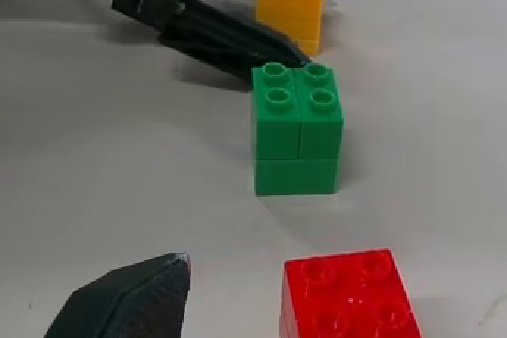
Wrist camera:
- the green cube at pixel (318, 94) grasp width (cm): 1.5
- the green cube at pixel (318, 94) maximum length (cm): 3.6
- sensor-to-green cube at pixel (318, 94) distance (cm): 20.6
